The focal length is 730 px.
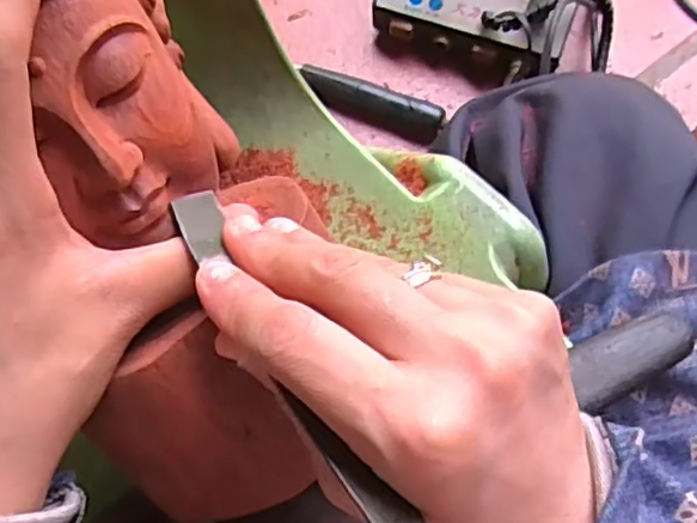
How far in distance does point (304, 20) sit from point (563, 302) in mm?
448

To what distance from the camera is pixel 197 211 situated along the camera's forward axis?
22.9 cm

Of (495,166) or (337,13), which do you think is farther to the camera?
(337,13)

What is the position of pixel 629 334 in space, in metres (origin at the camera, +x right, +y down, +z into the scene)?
(0.120, 0.031, 0.312)

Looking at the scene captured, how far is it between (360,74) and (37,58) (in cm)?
51.4

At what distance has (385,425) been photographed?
0.541ft

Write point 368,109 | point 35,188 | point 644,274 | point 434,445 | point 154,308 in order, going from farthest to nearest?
point 368,109
point 644,274
point 154,308
point 35,188
point 434,445

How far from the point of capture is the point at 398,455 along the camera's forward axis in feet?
0.54

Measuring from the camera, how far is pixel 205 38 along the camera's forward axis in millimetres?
365

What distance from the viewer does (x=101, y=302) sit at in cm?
20.5

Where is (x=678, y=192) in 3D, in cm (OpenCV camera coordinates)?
(16.3, -3.4, 36.2)

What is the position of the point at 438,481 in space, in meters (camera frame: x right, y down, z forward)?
(0.021, 0.050, 0.167)

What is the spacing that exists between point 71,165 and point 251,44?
18.4 cm

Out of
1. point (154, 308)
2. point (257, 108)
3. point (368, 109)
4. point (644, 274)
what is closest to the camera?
point (154, 308)

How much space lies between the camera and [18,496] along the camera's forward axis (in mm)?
198

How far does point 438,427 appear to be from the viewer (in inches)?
6.42

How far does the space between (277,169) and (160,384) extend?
189 millimetres

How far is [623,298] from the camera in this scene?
1.143 ft

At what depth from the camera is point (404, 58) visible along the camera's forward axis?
695mm

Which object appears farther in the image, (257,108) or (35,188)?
(257,108)

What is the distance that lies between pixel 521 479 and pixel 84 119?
14.9 cm

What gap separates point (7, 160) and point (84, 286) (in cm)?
4.1

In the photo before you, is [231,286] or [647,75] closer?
[231,286]
